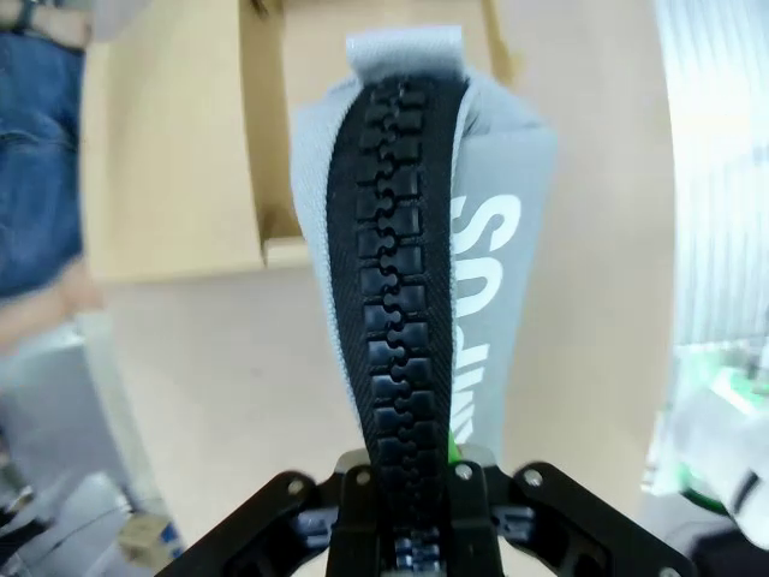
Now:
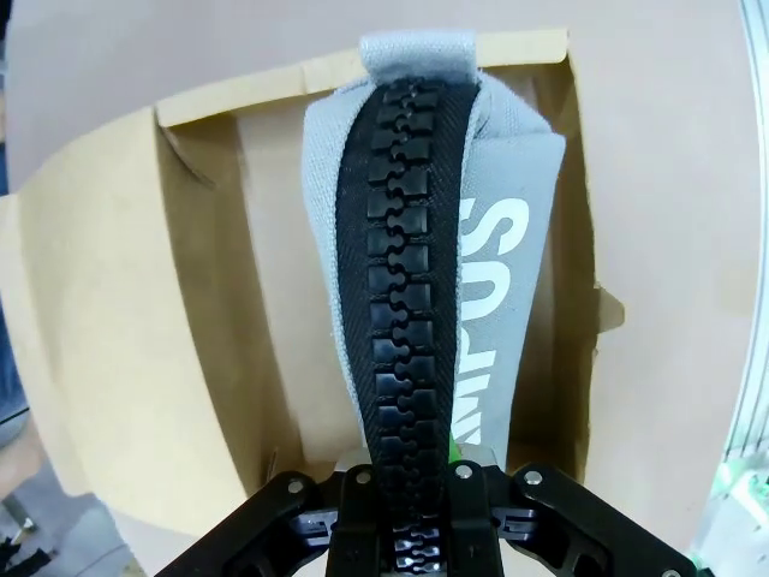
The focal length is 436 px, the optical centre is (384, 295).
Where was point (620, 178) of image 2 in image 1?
[545, 33]
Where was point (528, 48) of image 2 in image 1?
out of view
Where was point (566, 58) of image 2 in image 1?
out of view
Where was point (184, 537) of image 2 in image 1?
[184, 366]
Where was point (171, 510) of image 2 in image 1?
[188, 258]
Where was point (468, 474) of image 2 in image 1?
on the gripper
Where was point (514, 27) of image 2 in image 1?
out of view
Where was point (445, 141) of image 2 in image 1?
on the gripper
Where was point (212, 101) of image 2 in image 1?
out of view
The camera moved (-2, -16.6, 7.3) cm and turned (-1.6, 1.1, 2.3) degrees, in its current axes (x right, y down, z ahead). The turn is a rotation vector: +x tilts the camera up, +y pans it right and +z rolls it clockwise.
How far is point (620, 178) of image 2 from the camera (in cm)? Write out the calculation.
Same point in image 1: (545, 33)
Lens distortion: too large to triangulate
Depth ≈ 23.0 cm
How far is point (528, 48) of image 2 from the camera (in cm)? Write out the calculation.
Same point in image 1: out of view, so can't triangulate
Depth ≈ 14.3 cm
